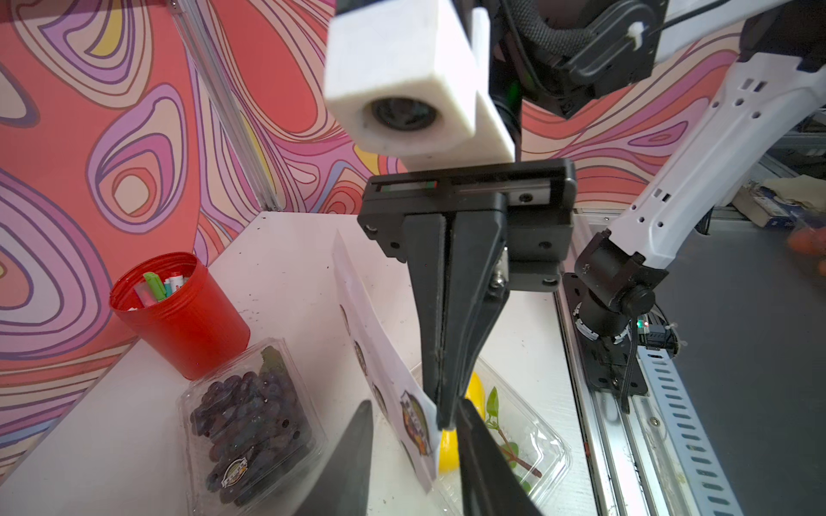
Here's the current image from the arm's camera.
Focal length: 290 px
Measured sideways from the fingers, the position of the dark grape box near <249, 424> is 185 millimeters left.
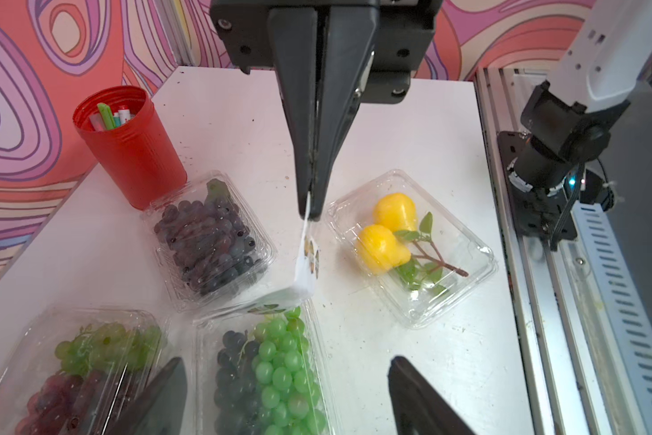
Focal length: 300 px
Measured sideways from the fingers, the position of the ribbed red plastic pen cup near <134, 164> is 224 millimeters left.
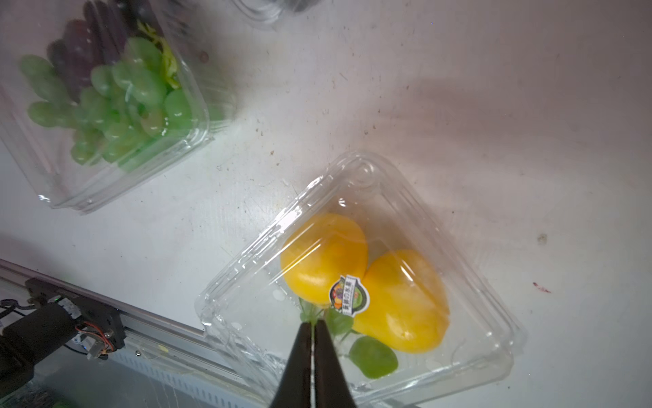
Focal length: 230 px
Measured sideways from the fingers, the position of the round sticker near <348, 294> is 19 millimeters right.
